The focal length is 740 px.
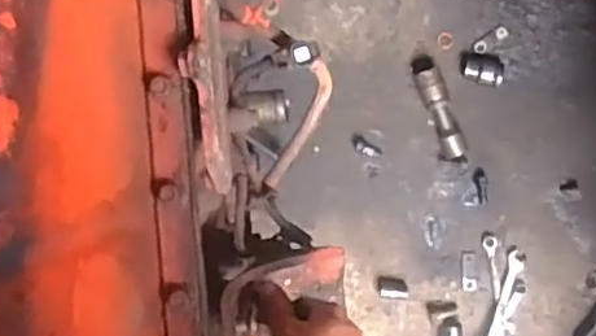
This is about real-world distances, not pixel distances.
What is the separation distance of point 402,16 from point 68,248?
75.5 centimetres

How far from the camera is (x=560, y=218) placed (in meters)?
1.048

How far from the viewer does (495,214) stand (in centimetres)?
105.1

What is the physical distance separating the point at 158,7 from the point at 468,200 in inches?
25.73

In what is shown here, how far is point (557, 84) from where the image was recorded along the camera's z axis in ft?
3.449

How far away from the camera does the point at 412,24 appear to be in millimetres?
1051

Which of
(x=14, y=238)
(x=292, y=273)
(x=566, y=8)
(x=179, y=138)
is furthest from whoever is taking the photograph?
(x=566, y=8)

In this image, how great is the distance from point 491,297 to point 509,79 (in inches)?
12.65

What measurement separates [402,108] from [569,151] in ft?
0.848

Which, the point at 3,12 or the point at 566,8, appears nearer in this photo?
the point at 3,12

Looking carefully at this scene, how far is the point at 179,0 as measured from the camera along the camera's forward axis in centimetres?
51.4

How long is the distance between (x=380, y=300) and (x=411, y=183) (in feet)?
0.582

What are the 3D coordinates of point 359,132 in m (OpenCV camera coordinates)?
(0.092, -0.051, 1.068)

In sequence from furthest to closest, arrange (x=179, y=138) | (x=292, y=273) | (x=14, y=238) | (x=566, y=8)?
1. (x=566, y=8)
2. (x=292, y=273)
3. (x=179, y=138)
4. (x=14, y=238)

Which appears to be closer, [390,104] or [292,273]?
[292,273]

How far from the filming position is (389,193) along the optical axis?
3.497ft

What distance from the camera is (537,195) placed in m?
1.052

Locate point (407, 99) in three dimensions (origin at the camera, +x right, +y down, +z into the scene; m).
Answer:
(0.161, -0.099, 1.053)

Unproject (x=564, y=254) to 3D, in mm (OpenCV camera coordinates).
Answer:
(397, 129, 1046)

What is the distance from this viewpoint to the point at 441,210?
3.460 ft

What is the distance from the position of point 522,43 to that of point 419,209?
0.944 ft

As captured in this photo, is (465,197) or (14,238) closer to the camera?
(14,238)

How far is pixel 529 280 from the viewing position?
1051mm
